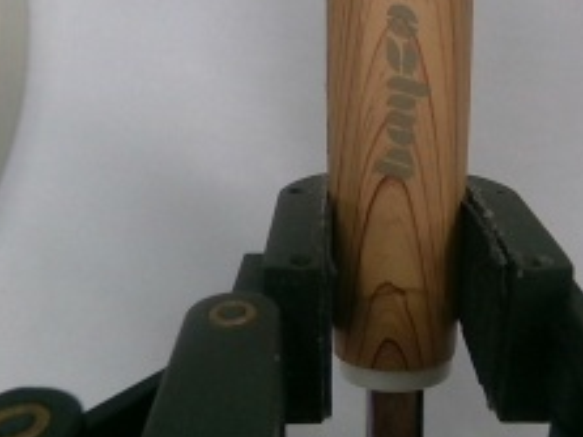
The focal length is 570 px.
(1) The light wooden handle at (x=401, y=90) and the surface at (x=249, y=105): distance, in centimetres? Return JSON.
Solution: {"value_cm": 7.1}
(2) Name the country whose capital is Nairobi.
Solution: Nairobi is the capital of Kenya.
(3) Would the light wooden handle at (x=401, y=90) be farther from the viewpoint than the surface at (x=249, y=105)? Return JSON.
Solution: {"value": false}
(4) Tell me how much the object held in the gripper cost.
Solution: I can't tell its price from the photo.
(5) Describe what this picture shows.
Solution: A dark robotic gripper is holding a cylindrical object with a wood-grain finish and grey lettering against a pale background.
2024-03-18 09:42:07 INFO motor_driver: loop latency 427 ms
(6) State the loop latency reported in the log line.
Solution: 427 ms
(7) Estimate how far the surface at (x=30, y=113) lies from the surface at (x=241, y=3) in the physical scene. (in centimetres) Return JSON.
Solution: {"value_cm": 6.4}
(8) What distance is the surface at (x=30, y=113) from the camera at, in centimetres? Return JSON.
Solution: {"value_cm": 16.0}
